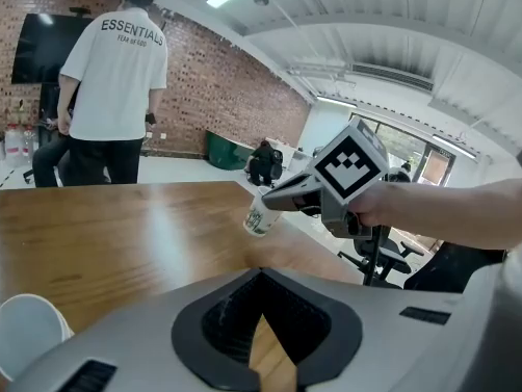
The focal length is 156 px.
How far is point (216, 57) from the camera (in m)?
2.38
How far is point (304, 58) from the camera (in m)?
3.03
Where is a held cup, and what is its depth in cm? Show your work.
Position in the image: (260, 217)
Endpoints: (249, 206), (274, 221)
Size in pixels = sqrt((274 - 249)^2 + (221 - 206)^2) = 29 px
True size ≈ 5.7 cm
Depth = focal length * true size / size in pixels = 156 * 5.7 / 29 = 30.7 cm
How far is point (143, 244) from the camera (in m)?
0.25
